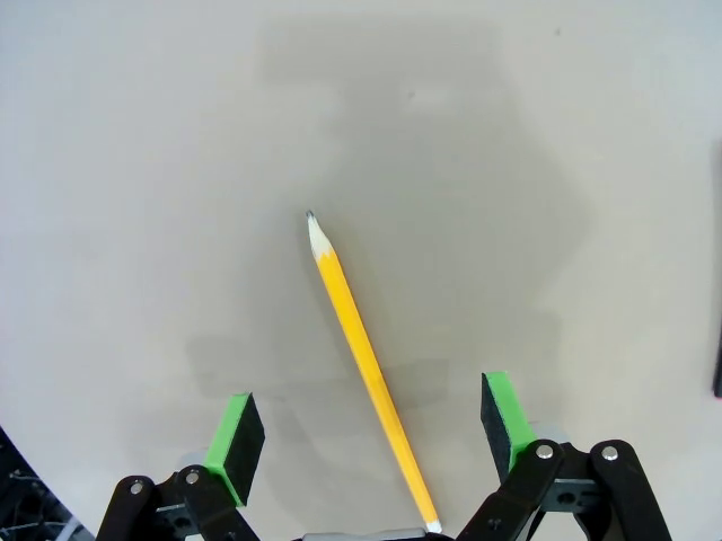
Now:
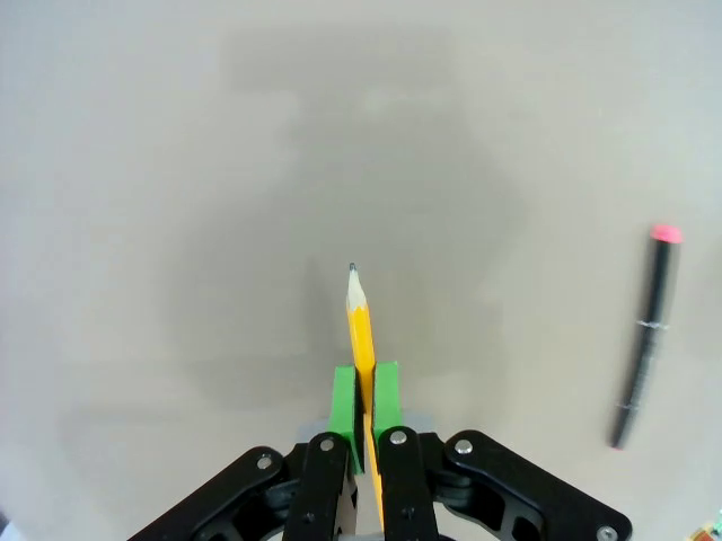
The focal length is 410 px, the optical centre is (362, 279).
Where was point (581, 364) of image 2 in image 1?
[675, 305]
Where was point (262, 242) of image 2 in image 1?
[318, 209]
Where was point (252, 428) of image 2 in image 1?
[333, 413]
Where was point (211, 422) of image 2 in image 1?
[289, 410]
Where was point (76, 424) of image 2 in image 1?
[150, 429]
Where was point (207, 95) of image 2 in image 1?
[236, 67]
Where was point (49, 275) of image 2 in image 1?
[103, 280]
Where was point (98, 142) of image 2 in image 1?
[134, 136]
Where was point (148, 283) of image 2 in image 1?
[205, 271]
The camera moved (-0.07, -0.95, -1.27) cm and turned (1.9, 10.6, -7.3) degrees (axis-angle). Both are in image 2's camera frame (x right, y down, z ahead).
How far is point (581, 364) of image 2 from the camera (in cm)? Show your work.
Same point in image 1: (675, 305)
Lens distortion: too large to triangulate
Estimated depth ~ 17.9 cm
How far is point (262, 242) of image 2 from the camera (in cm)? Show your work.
Same point in image 1: (318, 209)
Lens distortion: small
Corrected for the turn = (318, 209) rotated by (-1.9, -10.6, 7.3) degrees = (248, 211)
Disparity in y = 211 - 242 = -31 px
Pixels from centre = 211 - 279 = -68 px
Depth = (focal length * move down - pixels from centre * move ahead) / disparity = (410 * (-0.95) - (-68) * (-1.27)) / (-31) = (-389.5 - 86.36) / (-31) = -475.86 / (-31) = 15.4 cm
